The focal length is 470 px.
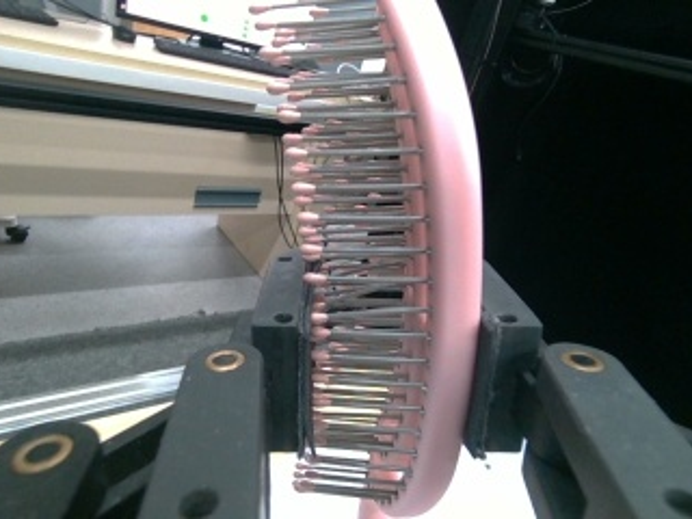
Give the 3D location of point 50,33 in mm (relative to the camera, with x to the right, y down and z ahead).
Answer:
(-697, -534, 1069)

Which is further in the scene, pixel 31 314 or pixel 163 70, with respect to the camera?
pixel 31 314

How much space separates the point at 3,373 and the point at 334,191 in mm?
1338

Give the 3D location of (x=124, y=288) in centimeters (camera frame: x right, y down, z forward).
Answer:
(-71.7, 9.4, 148.3)

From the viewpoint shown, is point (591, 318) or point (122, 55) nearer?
point (122, 55)

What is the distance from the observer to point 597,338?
1.19 metres

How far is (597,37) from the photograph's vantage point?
1.08 meters

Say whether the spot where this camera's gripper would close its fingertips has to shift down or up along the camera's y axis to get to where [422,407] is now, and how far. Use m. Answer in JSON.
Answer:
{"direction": "down", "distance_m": 0.019}

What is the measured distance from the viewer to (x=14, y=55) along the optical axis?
0.91 m

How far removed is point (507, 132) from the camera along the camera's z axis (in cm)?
134.1

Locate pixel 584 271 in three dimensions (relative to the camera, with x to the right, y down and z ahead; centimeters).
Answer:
(59.7, 3.0, 119.8)

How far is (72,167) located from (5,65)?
0.28 m

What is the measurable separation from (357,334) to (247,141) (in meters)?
1.34

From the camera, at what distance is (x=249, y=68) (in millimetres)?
1345

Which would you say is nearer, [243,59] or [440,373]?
[440,373]

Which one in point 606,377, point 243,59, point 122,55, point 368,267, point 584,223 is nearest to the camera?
point 606,377

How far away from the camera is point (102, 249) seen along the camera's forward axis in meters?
1.65

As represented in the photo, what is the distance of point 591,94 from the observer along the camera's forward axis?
1141mm

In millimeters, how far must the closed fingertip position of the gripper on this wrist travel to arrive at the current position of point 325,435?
36

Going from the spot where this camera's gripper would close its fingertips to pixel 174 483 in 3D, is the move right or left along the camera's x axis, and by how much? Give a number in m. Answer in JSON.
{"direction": "left", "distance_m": 0.023}

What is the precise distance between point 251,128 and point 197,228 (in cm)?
111.4

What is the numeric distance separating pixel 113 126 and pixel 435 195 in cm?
124.9

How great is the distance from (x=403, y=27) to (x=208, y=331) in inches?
57.00

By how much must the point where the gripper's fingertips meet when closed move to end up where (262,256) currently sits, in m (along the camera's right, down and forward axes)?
(-0.318, -0.020, 1.632)

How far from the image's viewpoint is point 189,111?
0.88 m

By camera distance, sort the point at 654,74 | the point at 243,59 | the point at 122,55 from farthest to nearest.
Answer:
the point at 243,59 → the point at 122,55 → the point at 654,74

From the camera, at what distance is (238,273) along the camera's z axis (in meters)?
1.75
